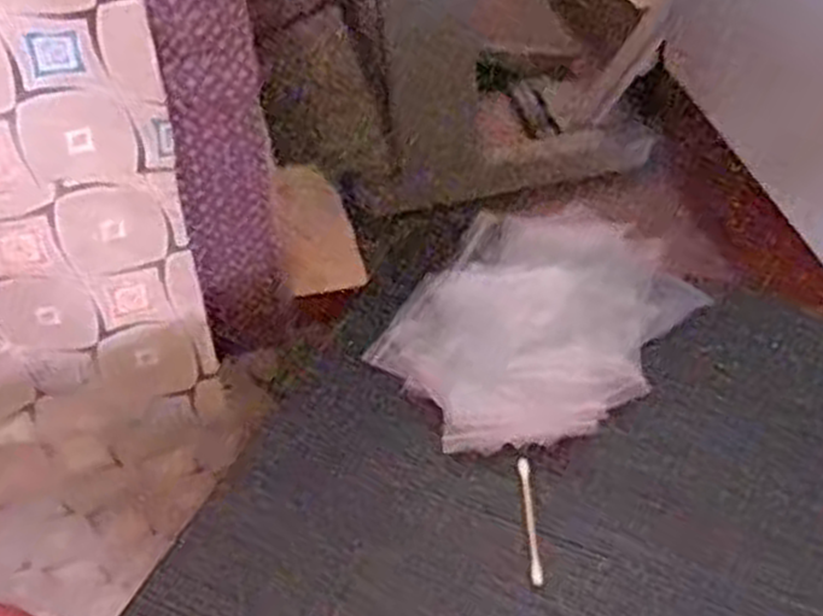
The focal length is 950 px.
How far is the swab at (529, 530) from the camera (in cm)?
46.9
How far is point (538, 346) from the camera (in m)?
0.542
